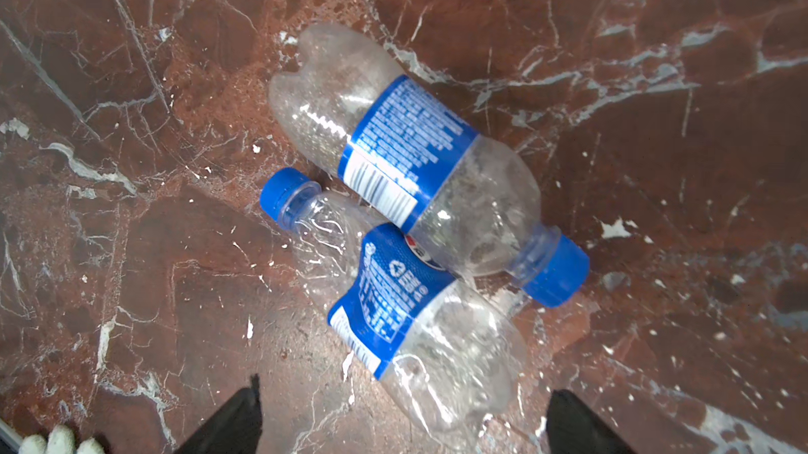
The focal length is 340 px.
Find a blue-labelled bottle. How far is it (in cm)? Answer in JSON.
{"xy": [443, 351], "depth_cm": 13.9}
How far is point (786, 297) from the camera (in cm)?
14.7
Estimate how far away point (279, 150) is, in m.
0.23
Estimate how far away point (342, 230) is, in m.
0.17
